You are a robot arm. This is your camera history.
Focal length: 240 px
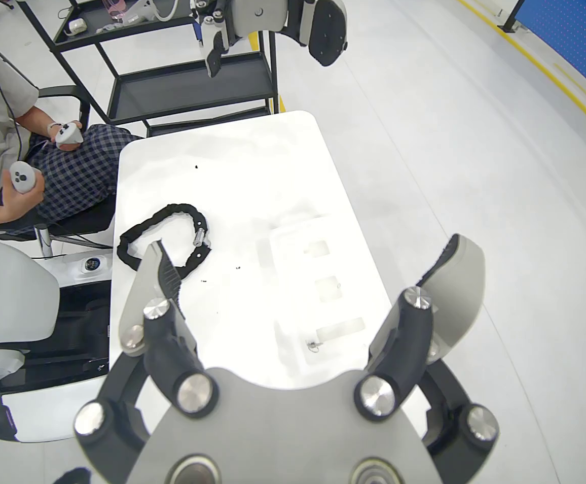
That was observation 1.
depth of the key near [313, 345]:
0.470 m
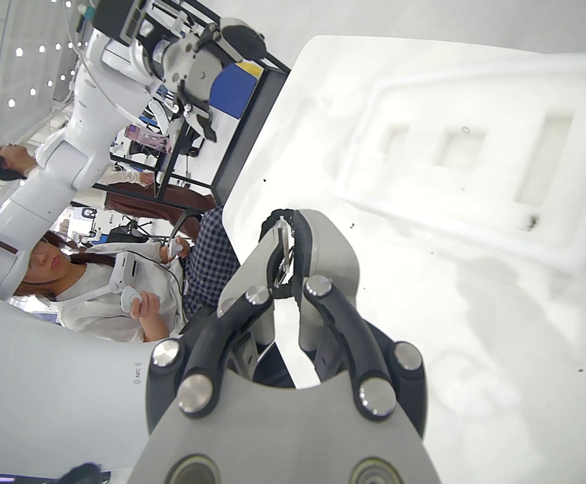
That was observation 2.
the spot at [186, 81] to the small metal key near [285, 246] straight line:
0.284 m
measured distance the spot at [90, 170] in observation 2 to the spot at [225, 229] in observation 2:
0.366 m
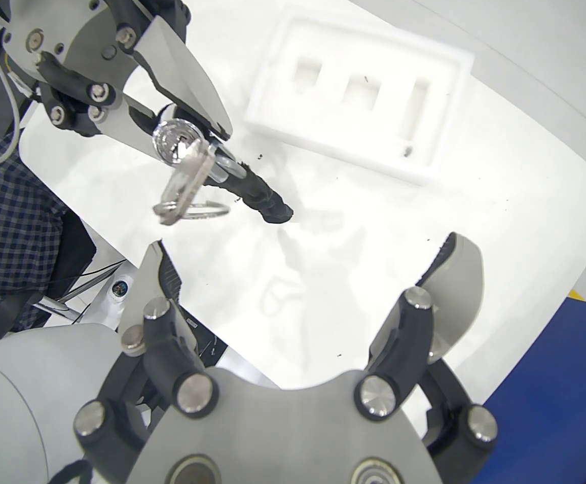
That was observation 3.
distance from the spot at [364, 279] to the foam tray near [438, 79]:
0.331 m
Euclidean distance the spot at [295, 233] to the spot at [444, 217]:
0.242 m
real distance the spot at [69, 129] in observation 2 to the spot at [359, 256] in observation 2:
0.583 m
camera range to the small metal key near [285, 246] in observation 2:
0.119 m
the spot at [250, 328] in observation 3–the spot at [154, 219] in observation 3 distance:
0.256 m
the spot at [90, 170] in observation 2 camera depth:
0.484 m
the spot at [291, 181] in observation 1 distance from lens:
0.639 m
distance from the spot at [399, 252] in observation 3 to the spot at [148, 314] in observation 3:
0.373 m
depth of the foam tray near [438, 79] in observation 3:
0.335 m
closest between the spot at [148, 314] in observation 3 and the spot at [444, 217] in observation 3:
the spot at [148, 314] in observation 3
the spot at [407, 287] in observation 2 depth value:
0.326 m
